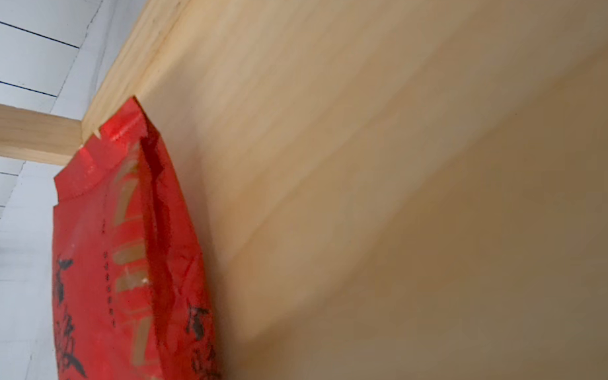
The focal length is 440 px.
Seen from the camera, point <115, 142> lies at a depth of 11.3 centimetres.
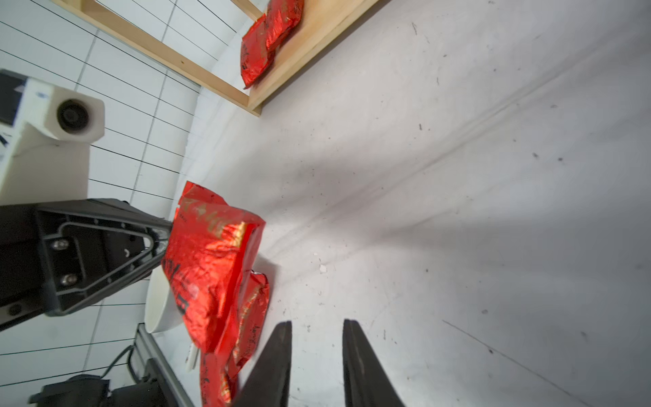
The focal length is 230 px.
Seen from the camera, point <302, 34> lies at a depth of 27.8 centimetres.
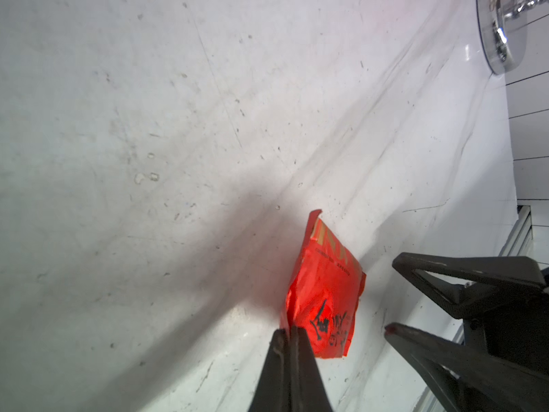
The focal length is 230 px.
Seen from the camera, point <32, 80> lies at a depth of 7.6 centimetres.
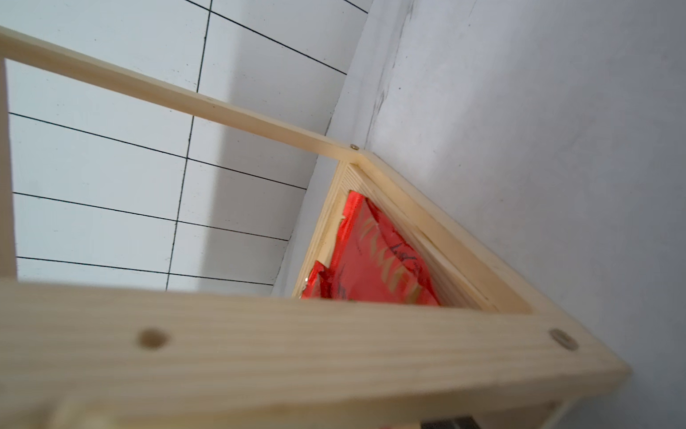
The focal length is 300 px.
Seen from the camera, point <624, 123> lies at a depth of 9.3 centimetres.
